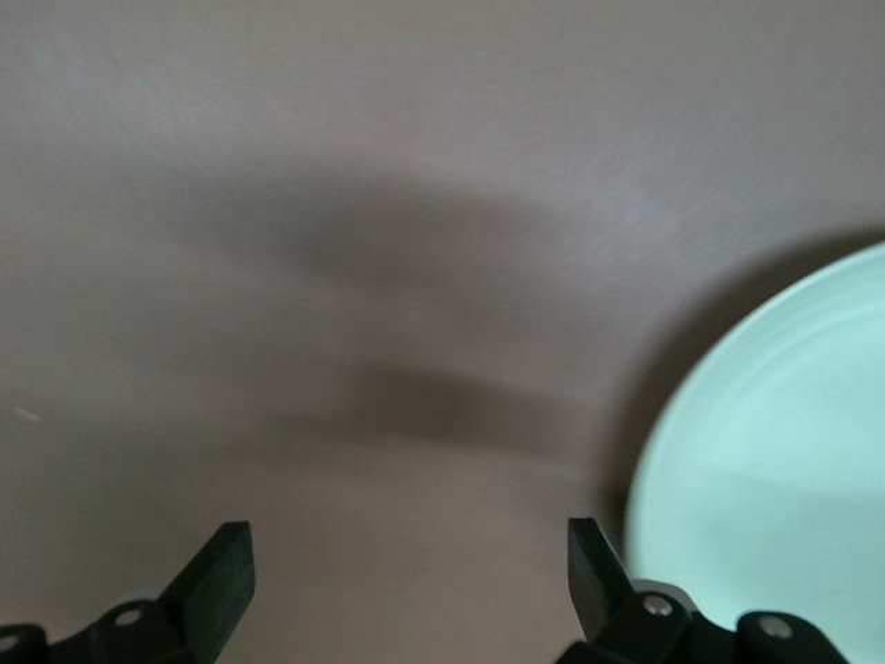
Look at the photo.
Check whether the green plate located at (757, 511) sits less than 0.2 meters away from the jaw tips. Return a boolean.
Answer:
true
